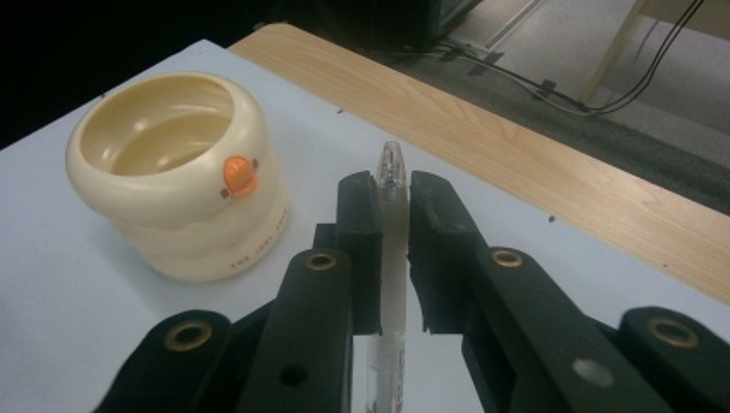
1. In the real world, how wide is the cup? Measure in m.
0.127
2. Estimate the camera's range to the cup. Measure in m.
0.172
